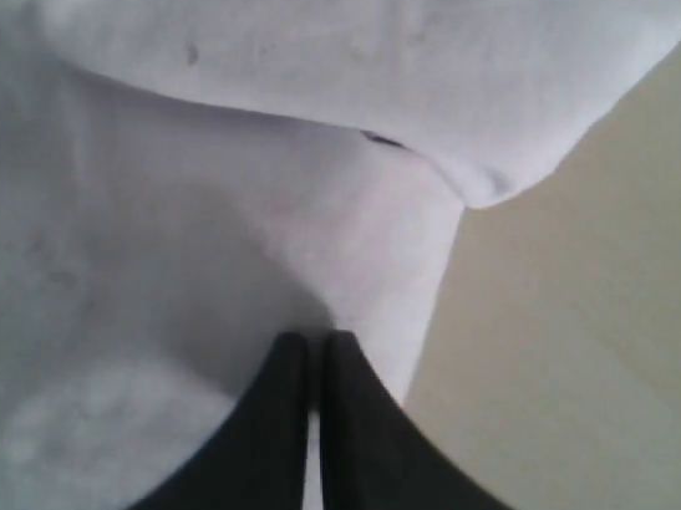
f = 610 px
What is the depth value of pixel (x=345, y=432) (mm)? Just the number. 85
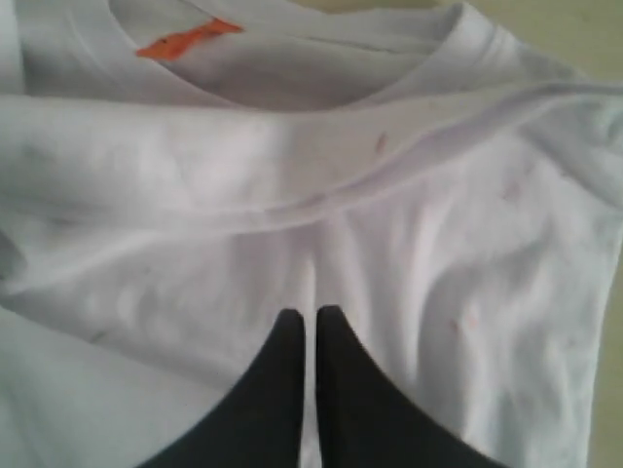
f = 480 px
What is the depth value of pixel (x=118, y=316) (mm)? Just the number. 184
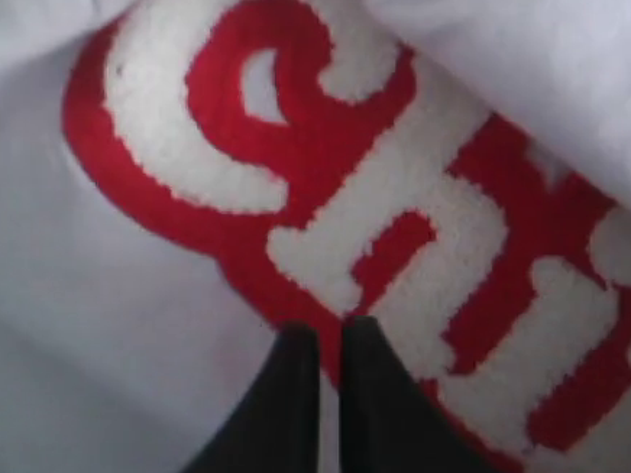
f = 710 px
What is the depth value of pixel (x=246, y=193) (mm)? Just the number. 173
